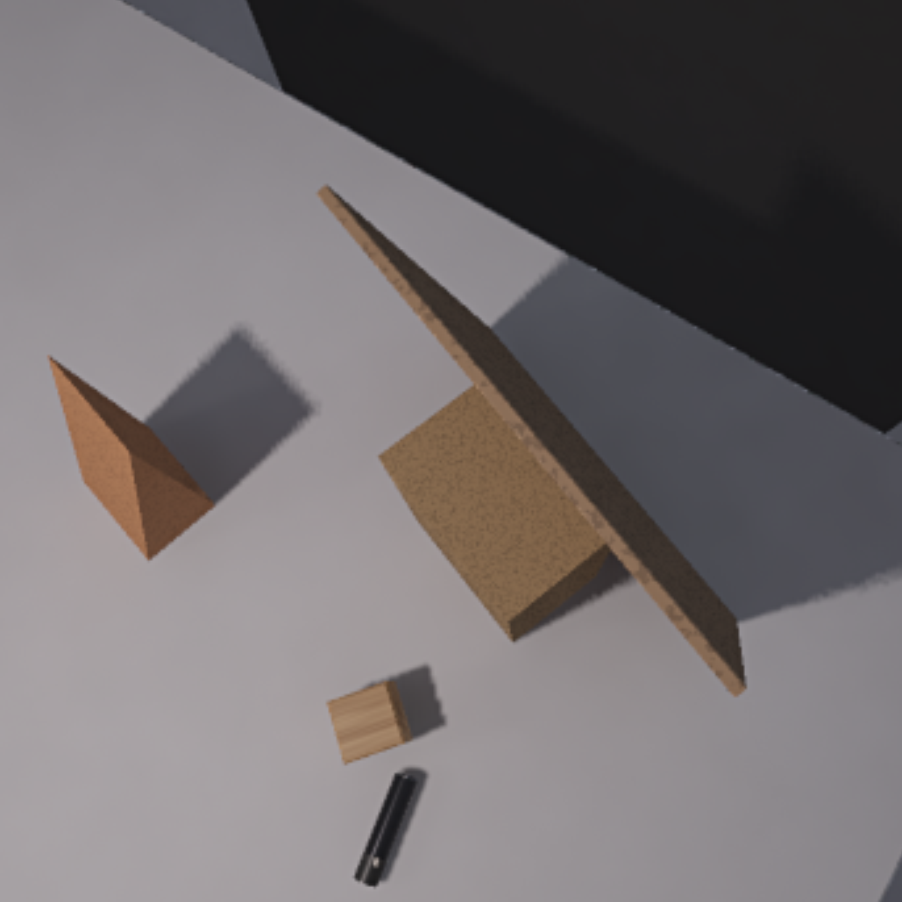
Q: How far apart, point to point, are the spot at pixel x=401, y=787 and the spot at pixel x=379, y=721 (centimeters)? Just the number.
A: 3
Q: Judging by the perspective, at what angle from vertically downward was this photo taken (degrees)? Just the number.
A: 16
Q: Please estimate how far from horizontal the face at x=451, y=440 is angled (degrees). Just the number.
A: 0
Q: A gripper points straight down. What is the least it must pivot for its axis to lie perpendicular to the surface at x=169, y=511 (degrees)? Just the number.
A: 90
